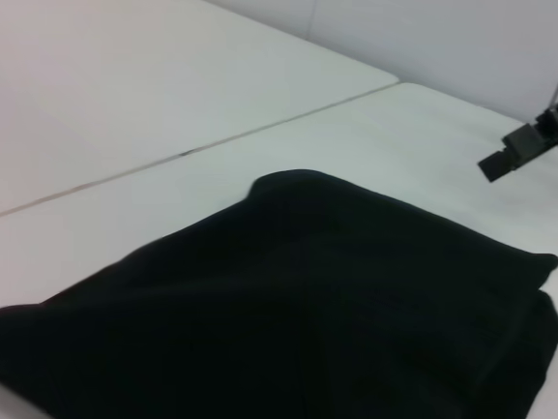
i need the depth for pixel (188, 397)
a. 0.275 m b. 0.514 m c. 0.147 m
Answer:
a. 0.275 m
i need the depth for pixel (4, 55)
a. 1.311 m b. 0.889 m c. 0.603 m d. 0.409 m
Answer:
c. 0.603 m
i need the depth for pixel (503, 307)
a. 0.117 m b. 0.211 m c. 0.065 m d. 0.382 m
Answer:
d. 0.382 m
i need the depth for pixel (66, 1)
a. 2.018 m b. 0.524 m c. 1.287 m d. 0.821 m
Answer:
d. 0.821 m
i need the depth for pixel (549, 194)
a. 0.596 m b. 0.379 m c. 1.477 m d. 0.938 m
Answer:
a. 0.596 m
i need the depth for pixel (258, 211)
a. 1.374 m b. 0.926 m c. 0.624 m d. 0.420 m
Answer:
d. 0.420 m
